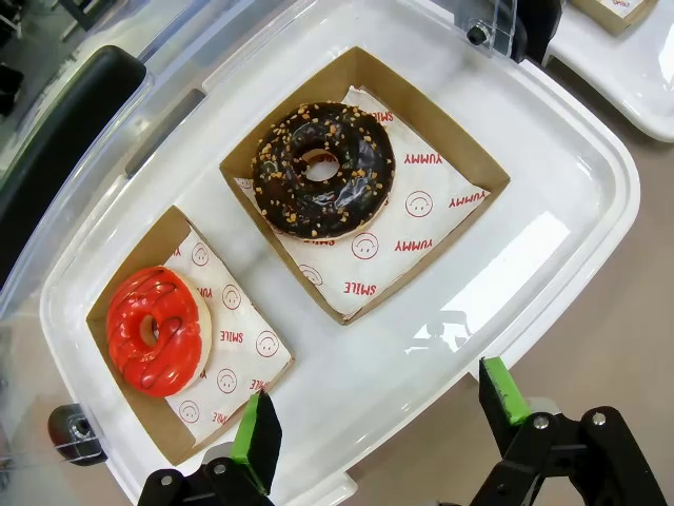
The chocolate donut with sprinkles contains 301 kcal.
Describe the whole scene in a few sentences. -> A white tray with a clear cover at its side holds two open cardboard boxes lined with paper printed with smiley faces and red words. One box holds a dark chocolate donut with orange-brown sprinkles, and the other holds a red-glazed donut with darker drizzled lines. Two black gripper fingers with green pads reach in from the bottom, above a beige surface.
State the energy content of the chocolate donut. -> 301 kcal
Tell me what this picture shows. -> The picture shows a chocolate donut with sprinkles and a red-glazed donut, each in a paper-lined cardboard box on a white tray, with gripper fingers at the bottom edge.
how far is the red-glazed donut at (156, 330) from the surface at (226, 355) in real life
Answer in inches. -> ~2.3 inches
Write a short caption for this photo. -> Two glazed donuts sit in cardboard boxes on a white tray, in front of a robotic gripper.
